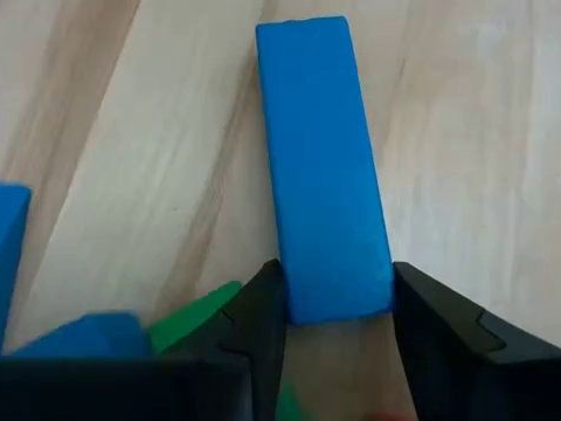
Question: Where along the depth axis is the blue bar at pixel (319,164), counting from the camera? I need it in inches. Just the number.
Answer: 3.9

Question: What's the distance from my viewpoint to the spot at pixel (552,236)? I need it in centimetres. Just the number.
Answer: 11.2

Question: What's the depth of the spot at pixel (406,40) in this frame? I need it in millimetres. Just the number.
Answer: 129

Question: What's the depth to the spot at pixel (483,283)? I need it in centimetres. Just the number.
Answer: 11.0

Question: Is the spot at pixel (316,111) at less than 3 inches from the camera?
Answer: No.

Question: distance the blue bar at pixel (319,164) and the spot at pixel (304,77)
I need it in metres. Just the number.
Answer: 0.026

